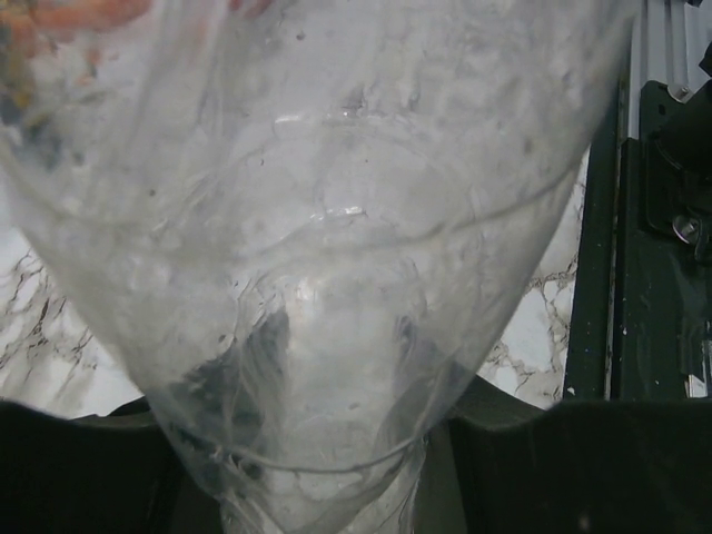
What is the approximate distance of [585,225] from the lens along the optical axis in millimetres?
342

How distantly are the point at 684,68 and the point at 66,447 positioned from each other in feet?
2.050

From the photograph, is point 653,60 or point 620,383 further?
point 653,60

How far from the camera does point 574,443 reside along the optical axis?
0.115 feet

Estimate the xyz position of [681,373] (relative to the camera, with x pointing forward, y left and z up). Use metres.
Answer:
(0.290, -0.217, -0.068)

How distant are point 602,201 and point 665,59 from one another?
250 mm

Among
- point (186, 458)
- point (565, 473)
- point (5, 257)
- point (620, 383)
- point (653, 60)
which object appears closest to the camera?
point (565, 473)

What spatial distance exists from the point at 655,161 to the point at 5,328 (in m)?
0.491

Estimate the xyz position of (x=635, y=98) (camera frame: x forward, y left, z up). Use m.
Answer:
(0.433, -0.278, 0.175)

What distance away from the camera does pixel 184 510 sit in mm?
68

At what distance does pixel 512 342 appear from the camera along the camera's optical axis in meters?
0.281

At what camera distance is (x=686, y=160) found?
14.31 inches

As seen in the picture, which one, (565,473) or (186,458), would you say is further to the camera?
(186,458)

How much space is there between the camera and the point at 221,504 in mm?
80

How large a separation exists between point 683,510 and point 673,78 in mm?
575

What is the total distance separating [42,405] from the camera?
220mm

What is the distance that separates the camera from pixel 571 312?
0.980 ft

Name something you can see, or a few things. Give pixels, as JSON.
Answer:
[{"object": "bottle", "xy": [335, 279]}]
